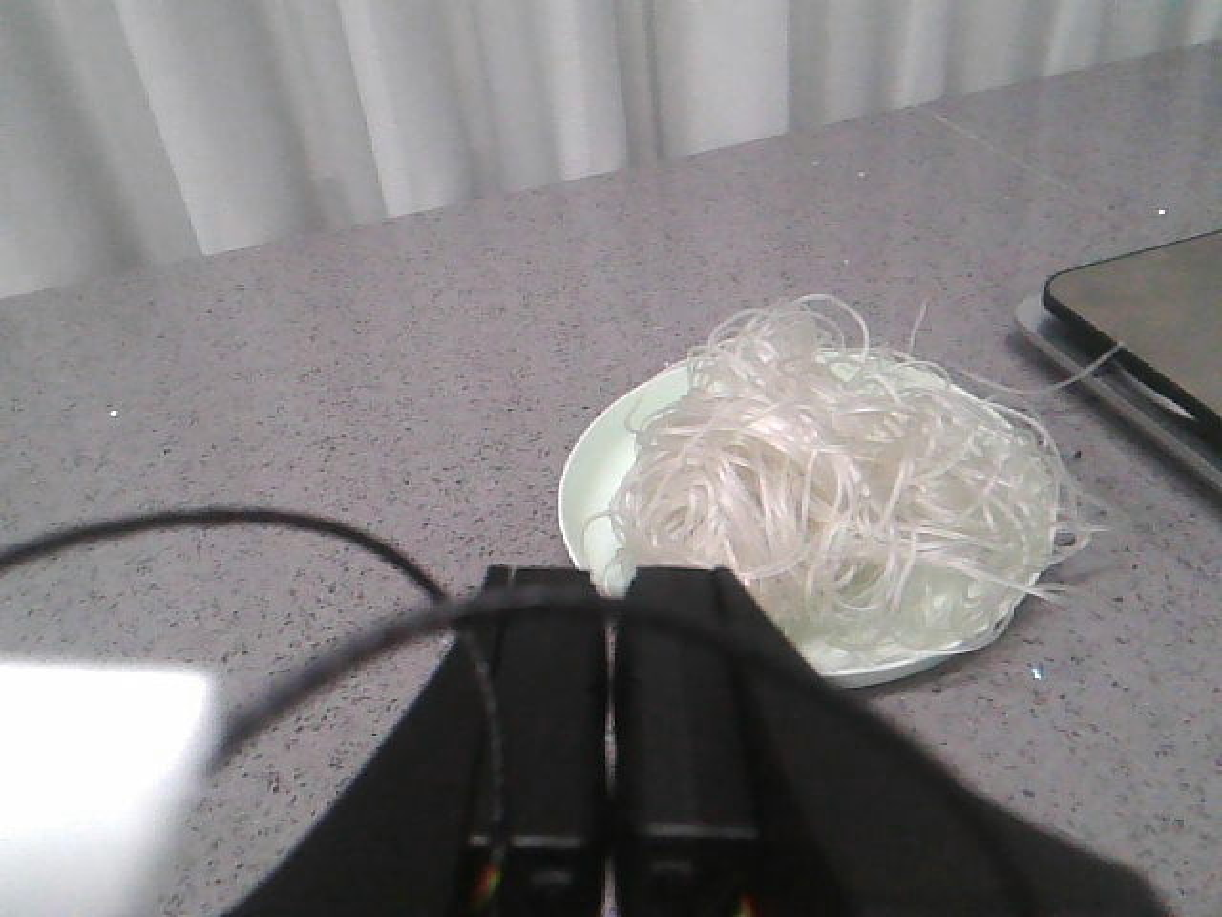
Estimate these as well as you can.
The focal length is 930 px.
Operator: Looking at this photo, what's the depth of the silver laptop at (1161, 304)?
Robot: around 39.5 cm
